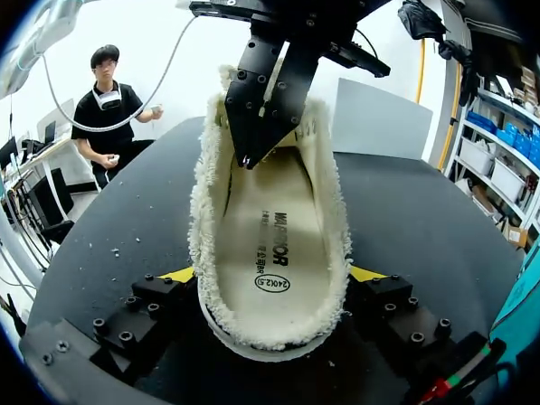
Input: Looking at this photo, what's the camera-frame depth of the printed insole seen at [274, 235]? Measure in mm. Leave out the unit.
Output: 117
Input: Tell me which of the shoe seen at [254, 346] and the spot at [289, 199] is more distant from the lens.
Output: spot at [289, 199]
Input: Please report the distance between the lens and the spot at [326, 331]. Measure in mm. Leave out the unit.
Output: 62
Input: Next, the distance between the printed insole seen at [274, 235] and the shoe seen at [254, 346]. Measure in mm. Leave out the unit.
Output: 70
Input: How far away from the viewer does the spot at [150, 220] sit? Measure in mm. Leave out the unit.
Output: 159
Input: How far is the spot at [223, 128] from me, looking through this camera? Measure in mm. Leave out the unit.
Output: 106
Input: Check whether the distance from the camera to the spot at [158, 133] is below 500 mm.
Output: No.
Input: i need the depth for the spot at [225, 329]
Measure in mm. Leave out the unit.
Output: 62
